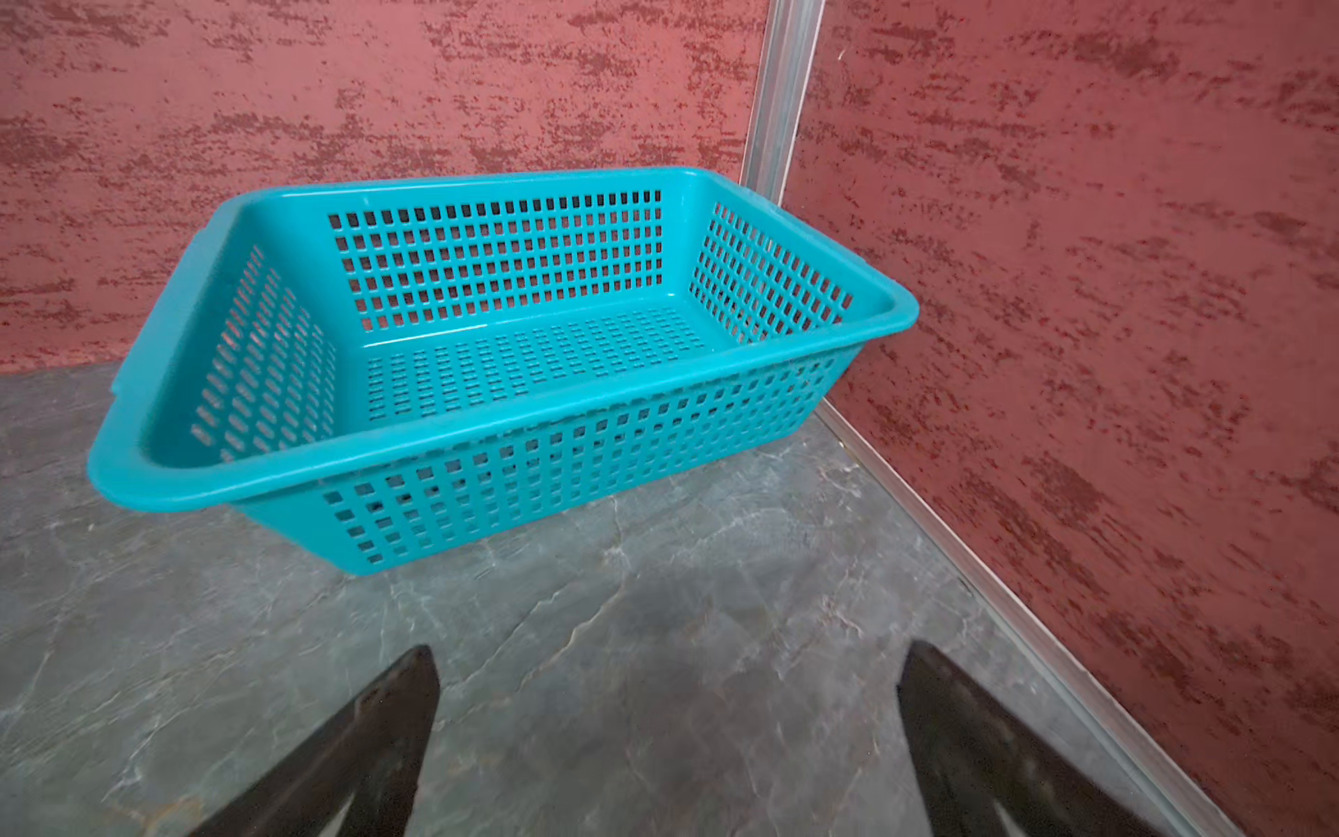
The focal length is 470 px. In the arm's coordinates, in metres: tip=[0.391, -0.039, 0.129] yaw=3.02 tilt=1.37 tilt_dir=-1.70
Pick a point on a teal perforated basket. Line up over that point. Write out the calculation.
Teal perforated basket: pixel (551, 464)
Where the gripper would land: (639, 836)
Offset right in the picture ≈ -0.045 m
Offset up in the picture ≈ 0.114 m
Picture right, in the arm's axes = (cos(yaw), sin(yaw)) = (cos(3.02), sin(3.02)) = (-0.993, 0.121)
Picture up, in the arm's axes = (-sin(yaw), cos(yaw)) = (-0.121, -0.993)
Move = offset right * picture right + offset up * picture up = -0.045 * (-0.993, 0.121) + 0.114 * (-0.121, -0.993) = (0.031, -0.119) m
Target = tip + move = (0.391, -0.039) + (0.031, -0.119) = (0.422, -0.158) m
Distance to move = sqrt(0.031^2 + (-0.119)^2) = 0.123 m
Lined up to begin with (within 0.02 m)? 0.123 >= 0.02, so no
